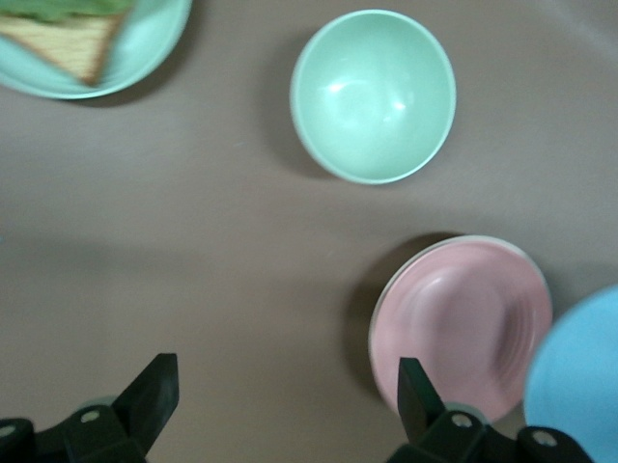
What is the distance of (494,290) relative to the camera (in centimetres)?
38.7

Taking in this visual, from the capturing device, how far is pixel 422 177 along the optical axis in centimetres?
37.3

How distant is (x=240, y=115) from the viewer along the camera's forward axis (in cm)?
34.1

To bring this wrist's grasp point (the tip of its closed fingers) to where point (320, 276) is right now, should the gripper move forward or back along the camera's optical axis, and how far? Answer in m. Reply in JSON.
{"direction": "forward", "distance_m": 0.212}

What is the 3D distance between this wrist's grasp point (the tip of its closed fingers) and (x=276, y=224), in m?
0.212

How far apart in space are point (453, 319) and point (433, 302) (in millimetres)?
31

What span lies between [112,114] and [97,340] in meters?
0.213

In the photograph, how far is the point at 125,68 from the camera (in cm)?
31.4

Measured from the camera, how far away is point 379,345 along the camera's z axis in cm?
37.1

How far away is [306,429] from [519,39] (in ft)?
1.498

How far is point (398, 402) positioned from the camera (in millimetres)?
150

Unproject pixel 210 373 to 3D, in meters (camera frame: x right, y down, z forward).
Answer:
(-0.103, 0.140, 0.378)

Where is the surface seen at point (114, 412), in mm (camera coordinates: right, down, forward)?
(-58, 52, 108)

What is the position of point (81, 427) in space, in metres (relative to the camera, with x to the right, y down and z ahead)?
(-0.062, 0.052, 0.100)

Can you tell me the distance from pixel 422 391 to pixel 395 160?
0.251 meters

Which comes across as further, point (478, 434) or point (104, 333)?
point (104, 333)

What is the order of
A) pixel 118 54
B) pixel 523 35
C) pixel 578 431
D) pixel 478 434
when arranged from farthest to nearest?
pixel 523 35
pixel 578 431
pixel 118 54
pixel 478 434

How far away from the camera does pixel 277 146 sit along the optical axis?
35.0cm

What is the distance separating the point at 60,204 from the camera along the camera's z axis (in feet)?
1.093

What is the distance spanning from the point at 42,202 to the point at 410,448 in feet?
1.206

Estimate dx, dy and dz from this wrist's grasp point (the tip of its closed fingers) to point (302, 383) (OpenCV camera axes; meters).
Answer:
(0.001, 0.094, 0.229)

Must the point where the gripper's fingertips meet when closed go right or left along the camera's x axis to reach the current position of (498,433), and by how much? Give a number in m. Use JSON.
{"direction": "right", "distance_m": 0.065}

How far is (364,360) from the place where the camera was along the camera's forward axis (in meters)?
0.398

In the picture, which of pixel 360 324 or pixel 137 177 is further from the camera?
pixel 360 324

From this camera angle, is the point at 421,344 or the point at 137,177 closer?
the point at 137,177

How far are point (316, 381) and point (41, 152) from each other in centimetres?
33.9

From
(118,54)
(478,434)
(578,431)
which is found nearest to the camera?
(478,434)
